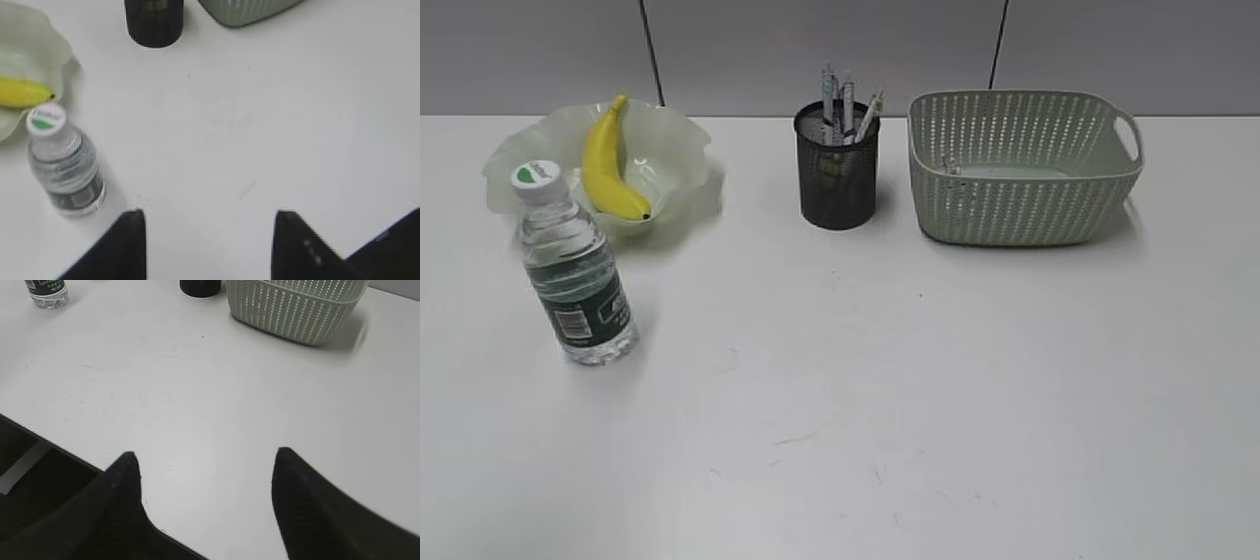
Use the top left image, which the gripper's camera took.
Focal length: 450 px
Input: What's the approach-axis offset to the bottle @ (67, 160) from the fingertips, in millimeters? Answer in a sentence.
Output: Measured along the approach axis, the fingertips are short of the bottle @ (67, 160) by 255 mm.
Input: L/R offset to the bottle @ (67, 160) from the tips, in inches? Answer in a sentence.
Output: The arm's lateral step to align the jaws with the bottle @ (67, 160) is 4.7 in to the left.
